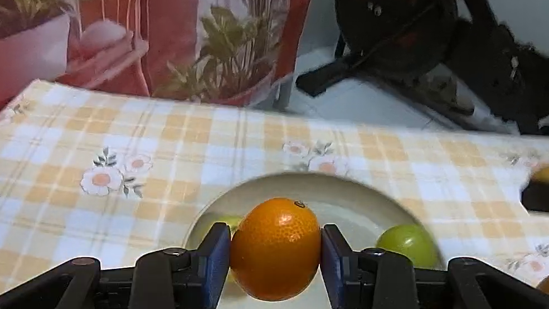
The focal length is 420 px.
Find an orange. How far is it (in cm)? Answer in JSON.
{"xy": [276, 244], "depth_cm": 13.9}
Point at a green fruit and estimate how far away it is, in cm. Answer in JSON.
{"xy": [409, 241], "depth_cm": 28.2}
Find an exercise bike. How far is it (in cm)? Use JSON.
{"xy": [400, 24], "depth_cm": 132.2}
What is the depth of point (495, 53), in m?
1.081
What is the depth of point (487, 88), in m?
1.205
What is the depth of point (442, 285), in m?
0.091
